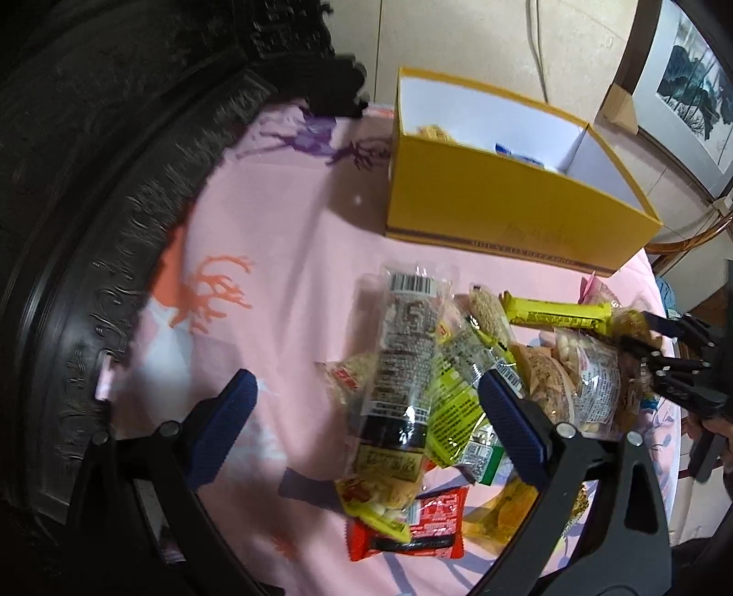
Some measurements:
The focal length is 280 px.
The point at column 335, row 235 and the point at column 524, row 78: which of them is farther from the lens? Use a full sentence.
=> Between the point at column 335, row 235 and the point at column 524, row 78, the object deeper in the scene is the point at column 524, row 78.
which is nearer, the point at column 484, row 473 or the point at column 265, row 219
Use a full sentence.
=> Between the point at column 484, row 473 and the point at column 265, row 219, the lens is nearest to the point at column 484, row 473.
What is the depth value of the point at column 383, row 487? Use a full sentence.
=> From the lens, the point at column 383, row 487 is about 14.3 centimetres away.
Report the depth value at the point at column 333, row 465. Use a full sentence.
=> The point at column 333, row 465 is at a depth of 18.3 centimetres.
